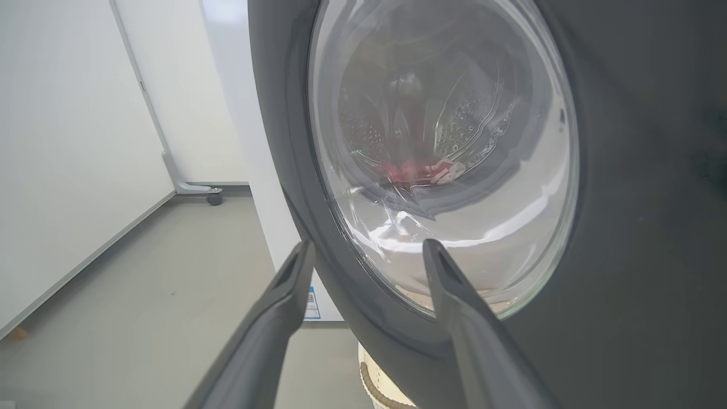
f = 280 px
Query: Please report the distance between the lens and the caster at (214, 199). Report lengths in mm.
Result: 988 mm.
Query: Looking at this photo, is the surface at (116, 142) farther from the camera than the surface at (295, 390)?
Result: Yes.
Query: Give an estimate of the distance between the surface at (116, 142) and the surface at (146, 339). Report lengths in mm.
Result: 686 mm.
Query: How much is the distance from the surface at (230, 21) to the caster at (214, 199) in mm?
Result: 783 mm.
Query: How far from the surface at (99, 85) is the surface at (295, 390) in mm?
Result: 1004 mm.
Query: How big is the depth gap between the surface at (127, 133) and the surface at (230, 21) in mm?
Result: 553 mm.
